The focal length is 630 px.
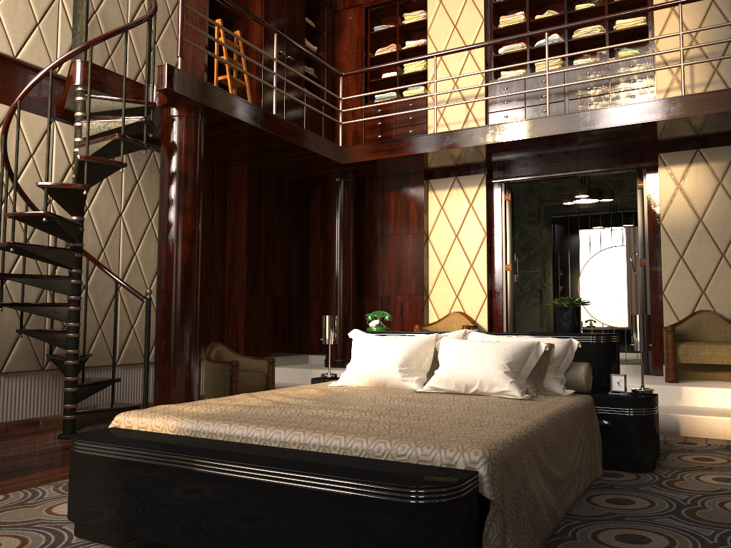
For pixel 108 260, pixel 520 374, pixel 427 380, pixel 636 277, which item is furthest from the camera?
pixel 636 277

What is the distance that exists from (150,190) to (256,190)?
113 centimetres

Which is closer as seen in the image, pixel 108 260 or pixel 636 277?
pixel 108 260

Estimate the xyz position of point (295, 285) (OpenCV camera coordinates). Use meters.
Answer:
(-0.73, 0.12, 6.60)

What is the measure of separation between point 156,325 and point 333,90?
372 centimetres

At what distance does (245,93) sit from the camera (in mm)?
5965

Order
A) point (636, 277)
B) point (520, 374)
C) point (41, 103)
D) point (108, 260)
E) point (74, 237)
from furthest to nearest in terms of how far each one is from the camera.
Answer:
point (636, 277), point (108, 260), point (41, 103), point (74, 237), point (520, 374)

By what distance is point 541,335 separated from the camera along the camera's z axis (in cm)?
349

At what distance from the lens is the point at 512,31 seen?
247 inches

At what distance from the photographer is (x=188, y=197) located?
4346 millimetres

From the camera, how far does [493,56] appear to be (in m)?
6.22

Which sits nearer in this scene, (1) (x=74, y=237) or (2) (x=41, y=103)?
(1) (x=74, y=237)

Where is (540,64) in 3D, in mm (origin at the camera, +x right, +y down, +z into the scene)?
(1667, -2001, 6045)

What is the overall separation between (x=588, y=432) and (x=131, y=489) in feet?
6.30

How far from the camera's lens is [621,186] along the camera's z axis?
6954 mm

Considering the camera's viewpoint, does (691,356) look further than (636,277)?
No

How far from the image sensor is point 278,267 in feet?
20.8

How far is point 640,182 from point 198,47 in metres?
3.81

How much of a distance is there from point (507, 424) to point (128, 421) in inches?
53.2

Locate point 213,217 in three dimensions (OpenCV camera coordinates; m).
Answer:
(-1.42, -0.52, 5.89)

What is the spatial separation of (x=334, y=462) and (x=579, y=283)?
6238 mm

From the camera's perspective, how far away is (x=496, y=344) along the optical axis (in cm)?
294

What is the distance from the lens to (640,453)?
9.82ft
